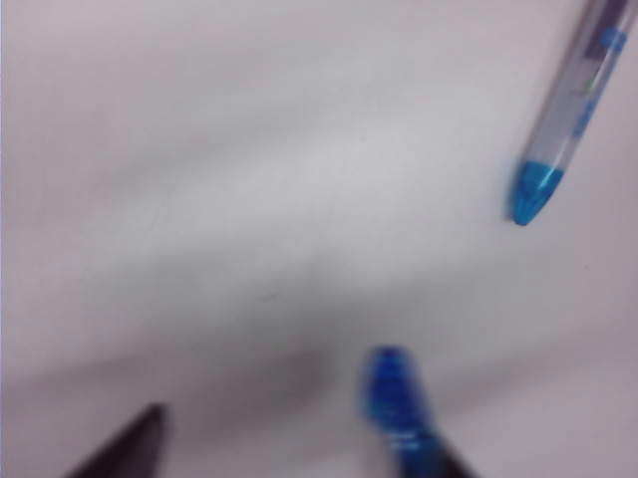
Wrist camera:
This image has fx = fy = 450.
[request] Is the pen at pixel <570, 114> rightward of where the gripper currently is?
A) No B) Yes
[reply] B
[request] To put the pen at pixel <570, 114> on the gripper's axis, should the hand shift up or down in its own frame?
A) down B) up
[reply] B
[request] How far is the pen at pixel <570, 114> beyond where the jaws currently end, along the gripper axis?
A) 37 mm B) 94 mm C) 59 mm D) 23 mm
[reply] C
